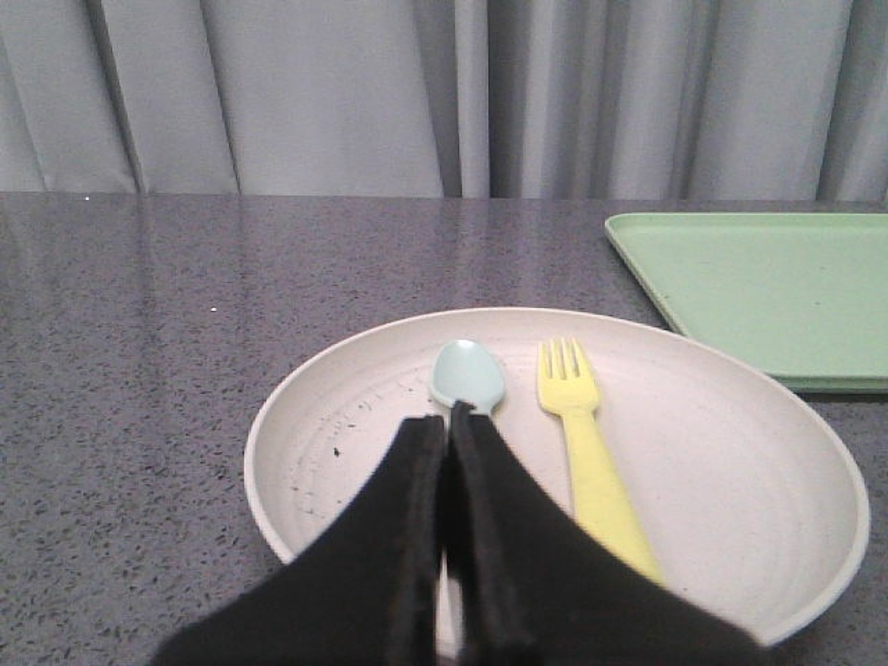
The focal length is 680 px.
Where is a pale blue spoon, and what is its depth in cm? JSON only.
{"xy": [466, 373], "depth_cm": 30.5}
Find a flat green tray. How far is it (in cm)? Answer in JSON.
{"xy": [777, 292], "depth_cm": 42.1}
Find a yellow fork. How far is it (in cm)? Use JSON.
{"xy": [590, 466], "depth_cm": 24.5}
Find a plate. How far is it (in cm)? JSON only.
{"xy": [722, 471], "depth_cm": 25.5}
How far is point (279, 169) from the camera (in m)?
0.645
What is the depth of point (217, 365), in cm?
33.5
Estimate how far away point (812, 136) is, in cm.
62.3
